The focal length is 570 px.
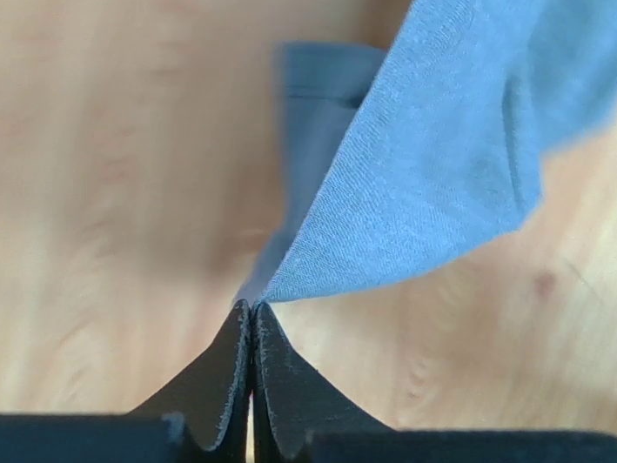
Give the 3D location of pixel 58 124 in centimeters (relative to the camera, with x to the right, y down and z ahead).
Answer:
(-13.8, -5.9, 30.0)

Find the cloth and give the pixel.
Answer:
(448, 137)

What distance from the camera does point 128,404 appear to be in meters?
0.338

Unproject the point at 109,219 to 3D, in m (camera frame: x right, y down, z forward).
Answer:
(-0.114, -0.007, 0.314)

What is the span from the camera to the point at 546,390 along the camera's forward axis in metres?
0.371

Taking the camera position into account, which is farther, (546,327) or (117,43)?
(546,327)

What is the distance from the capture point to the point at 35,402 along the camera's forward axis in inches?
12.99

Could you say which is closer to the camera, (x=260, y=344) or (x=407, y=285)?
(x=260, y=344)

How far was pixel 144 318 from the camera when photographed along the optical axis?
1.076 feet

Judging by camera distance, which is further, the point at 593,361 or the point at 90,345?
the point at 593,361

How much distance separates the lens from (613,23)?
319 mm

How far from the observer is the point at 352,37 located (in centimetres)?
31.1

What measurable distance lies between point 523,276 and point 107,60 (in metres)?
0.271

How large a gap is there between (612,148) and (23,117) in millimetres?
334

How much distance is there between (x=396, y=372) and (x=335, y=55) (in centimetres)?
19.2

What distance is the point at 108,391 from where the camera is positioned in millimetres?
334

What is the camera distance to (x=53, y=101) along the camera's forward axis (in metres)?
0.298
